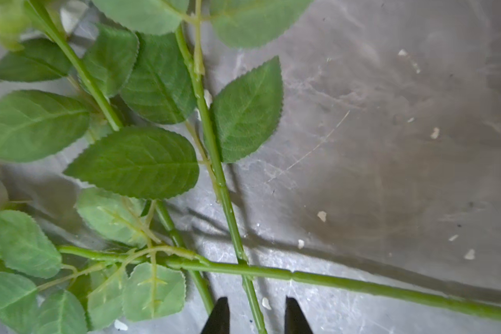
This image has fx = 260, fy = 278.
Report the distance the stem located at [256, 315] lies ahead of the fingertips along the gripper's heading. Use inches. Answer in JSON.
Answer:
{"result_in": 1.1}
